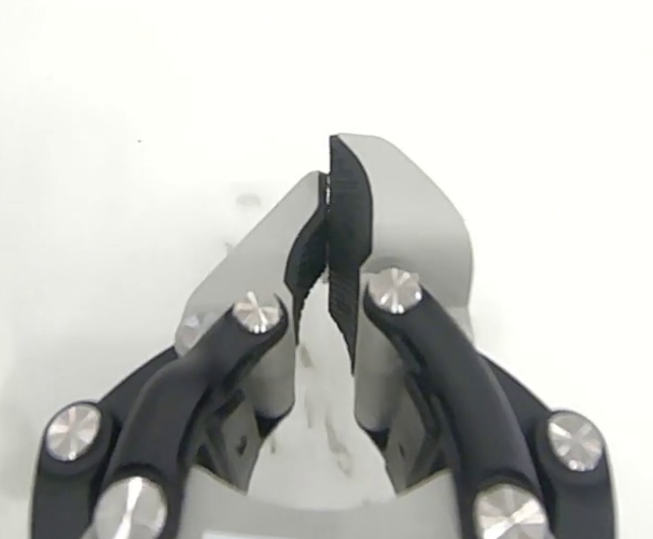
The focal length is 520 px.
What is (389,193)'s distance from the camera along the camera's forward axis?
106mm

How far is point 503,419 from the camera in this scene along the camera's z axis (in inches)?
2.87

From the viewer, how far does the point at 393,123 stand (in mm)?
172

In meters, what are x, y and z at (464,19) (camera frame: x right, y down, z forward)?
(0.054, -0.093, 0.183)

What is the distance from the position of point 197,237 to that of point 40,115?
67mm

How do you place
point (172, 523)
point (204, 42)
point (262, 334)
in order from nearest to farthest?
point (172, 523) < point (262, 334) < point (204, 42)

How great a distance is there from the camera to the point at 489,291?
16.7cm

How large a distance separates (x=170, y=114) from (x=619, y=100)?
0.533ft

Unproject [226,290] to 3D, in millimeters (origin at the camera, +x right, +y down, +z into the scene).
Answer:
(-18, 4, 95)

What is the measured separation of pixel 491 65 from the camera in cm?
18.1

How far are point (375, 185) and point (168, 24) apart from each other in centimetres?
11.1

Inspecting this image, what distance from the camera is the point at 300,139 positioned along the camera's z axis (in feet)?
0.55

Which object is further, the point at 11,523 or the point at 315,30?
the point at 315,30

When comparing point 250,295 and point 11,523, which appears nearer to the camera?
point 250,295

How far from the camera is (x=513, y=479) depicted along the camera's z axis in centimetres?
6.7

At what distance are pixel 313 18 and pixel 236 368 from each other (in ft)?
0.46

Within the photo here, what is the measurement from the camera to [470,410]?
0.07 m

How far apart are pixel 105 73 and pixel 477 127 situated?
129mm

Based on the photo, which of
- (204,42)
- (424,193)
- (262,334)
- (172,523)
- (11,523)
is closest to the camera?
(172,523)

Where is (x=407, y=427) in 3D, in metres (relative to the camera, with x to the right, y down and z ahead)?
(0.013, 0.025, 0.089)

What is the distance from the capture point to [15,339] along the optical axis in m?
0.15
